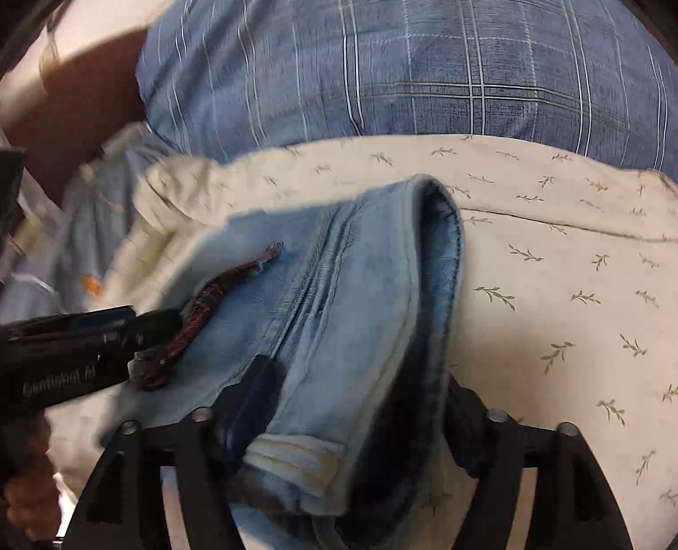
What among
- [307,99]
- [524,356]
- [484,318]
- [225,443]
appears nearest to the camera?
[225,443]

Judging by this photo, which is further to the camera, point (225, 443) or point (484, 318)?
point (484, 318)

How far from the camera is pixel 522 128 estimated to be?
22.5cm

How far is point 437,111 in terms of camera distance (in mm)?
255

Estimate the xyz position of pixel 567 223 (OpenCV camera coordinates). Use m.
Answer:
(0.194, -0.047, 0.169)

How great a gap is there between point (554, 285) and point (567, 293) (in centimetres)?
1.1

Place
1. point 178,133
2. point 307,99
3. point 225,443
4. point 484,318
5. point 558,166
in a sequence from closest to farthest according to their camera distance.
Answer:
point 225,443, point 484,318, point 558,166, point 307,99, point 178,133

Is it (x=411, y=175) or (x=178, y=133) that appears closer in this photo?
(x=411, y=175)

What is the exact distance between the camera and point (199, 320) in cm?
13.1

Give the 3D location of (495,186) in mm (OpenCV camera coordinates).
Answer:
(142, -83, 212)

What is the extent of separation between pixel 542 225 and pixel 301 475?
9.04 inches

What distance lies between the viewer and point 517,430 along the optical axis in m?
0.058

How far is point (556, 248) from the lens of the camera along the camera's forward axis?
0.158 meters

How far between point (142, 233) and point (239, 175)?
14.9cm

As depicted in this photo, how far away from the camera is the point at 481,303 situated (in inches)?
5.79

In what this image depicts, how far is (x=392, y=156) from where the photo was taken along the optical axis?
270 mm

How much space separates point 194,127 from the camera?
352mm

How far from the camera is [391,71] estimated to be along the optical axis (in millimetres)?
248

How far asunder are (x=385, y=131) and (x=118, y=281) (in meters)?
0.359

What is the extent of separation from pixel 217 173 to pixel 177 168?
0.193ft

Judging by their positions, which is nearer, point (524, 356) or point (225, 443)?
point (225, 443)

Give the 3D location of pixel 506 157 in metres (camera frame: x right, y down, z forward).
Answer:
(0.175, -0.127, 0.228)
